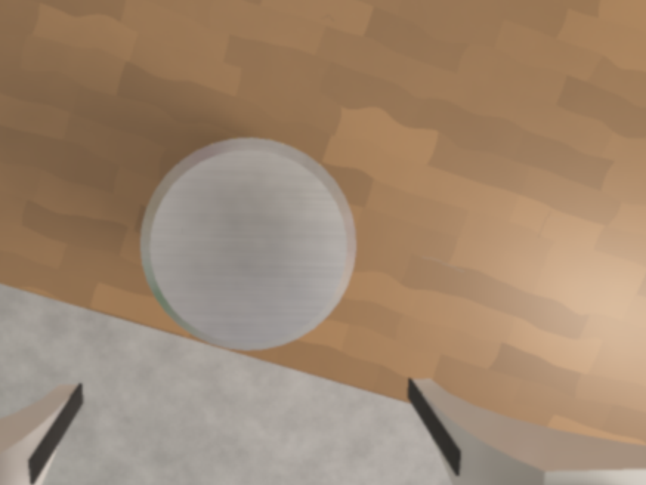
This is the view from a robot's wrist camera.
The 3D distance between pixel (98, 92) and the can near (247, 244) comes to 148 millimeters.
The can near (247, 244) has a depth from the camera of 172 millimeters.
The picture puts pixel (374, 320) at a depth of 301 millimeters.
From the viewpoint of this photo, pixel (467, 259) is 302 millimeters away.
Of pixel (11, 339) and pixel (166, 79), the camera is farther from pixel (11, 339).
The vector from pixel (467, 259) to pixel (349, 475) has a length of 852 millimeters.
Of pixel (46, 71) and pixel (349, 475), the one farther from the camera is pixel (349, 475).
Judging by eye, pixel (98, 92) is 258 millimeters from the camera.
